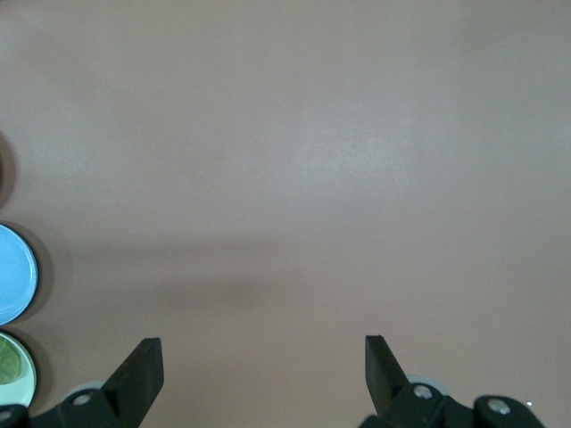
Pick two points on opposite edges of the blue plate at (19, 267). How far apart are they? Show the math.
Real size ~ 14.6 cm
Opposite edges: (19, 235), (19, 315)
Size in pixels = 315 - 235 = 80 px
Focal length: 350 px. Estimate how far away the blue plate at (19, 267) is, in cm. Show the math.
Distance from the camera = focal length * real size / size in pixels = 350 * 14.6 / 80 = 63.9 cm
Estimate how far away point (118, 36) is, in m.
0.61
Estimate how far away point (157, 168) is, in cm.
63.0
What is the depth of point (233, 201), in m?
0.63
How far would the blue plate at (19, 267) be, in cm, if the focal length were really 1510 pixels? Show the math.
Distance from the camera = focal length * real size / size in pixels = 1510 * 14.6 / 80 = 275.6 cm
